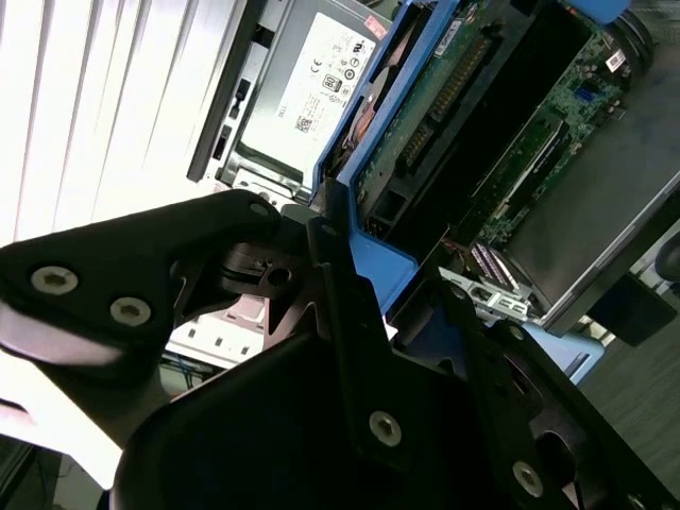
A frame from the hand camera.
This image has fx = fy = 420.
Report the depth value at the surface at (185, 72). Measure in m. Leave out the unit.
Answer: 0.422
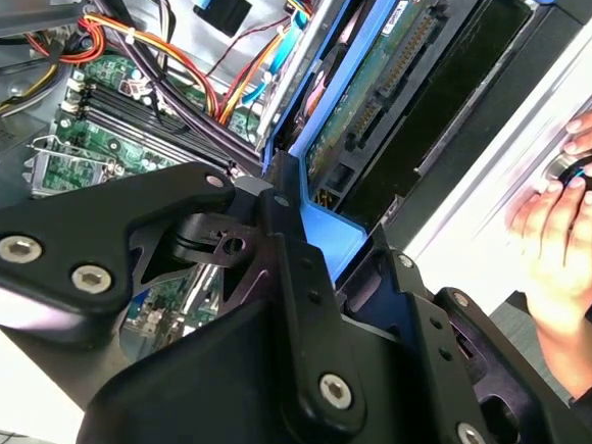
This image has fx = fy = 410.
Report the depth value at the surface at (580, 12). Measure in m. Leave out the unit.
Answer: 0.174
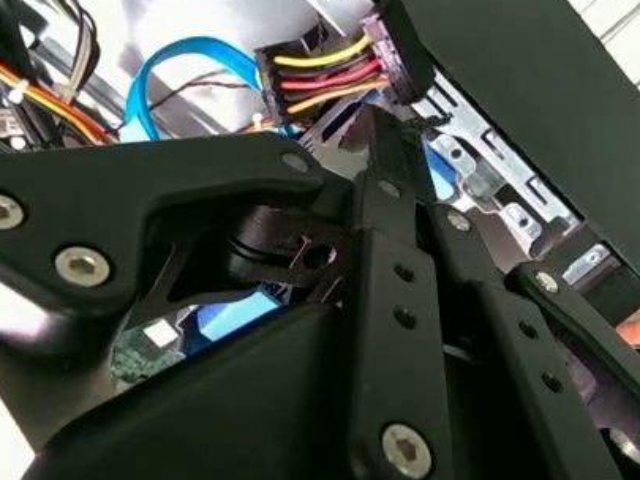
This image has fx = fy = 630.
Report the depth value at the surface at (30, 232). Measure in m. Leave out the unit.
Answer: 0.072
